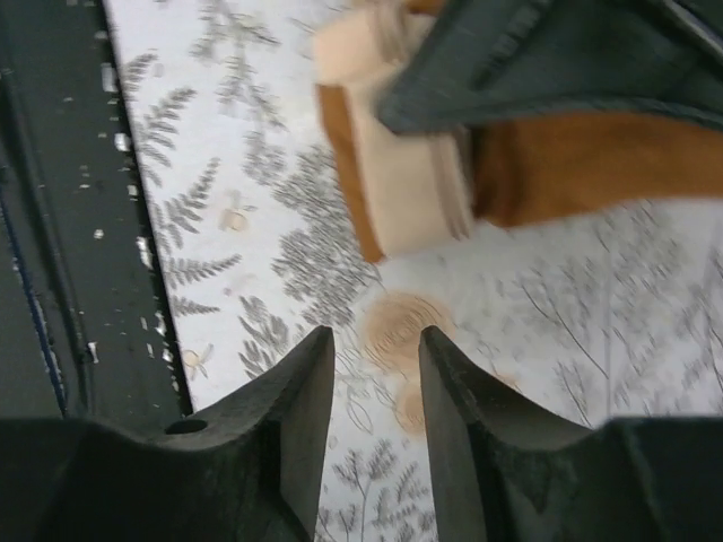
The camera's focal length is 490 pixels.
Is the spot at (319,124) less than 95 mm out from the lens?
nope
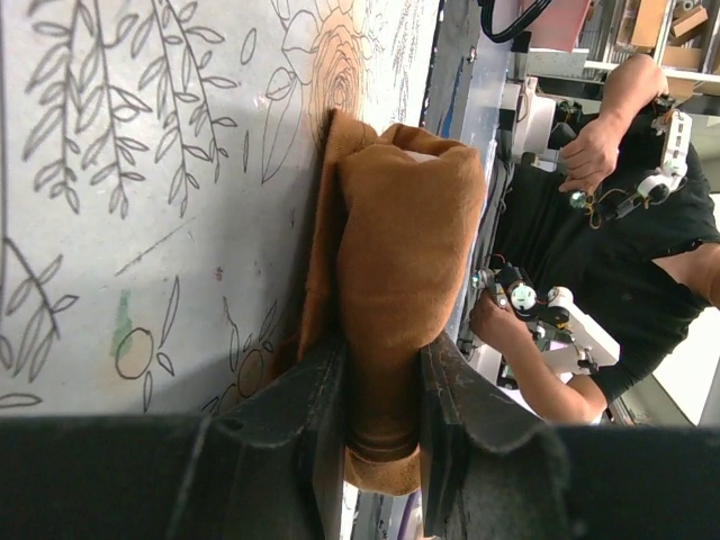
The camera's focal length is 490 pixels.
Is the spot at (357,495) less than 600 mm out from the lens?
yep
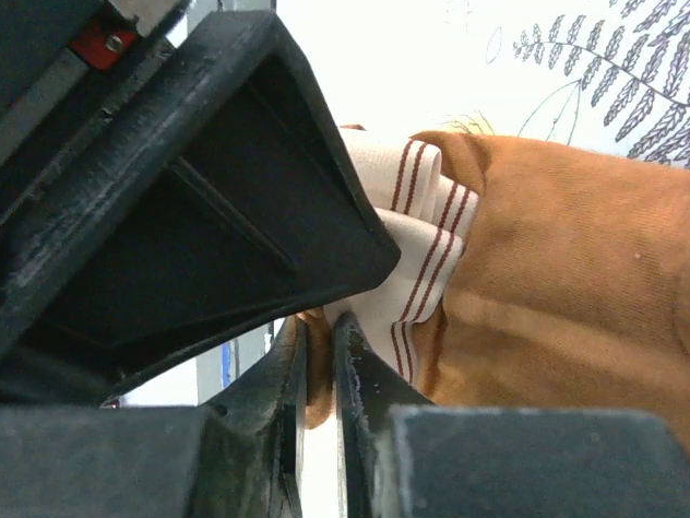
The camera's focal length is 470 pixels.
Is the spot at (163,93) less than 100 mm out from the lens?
yep
